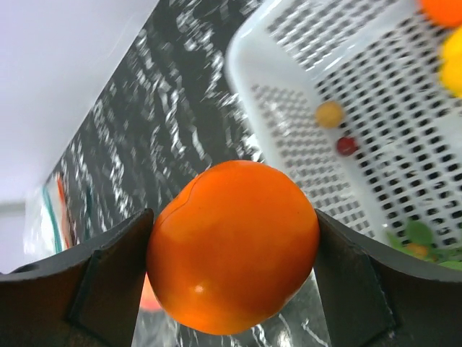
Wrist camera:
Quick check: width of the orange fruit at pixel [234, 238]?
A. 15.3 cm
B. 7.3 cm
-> B
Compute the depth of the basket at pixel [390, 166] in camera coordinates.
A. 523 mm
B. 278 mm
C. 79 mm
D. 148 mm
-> B
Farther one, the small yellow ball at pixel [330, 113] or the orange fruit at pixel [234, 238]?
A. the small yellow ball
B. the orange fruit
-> A
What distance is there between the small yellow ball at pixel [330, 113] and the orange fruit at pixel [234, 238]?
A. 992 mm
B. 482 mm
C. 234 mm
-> C
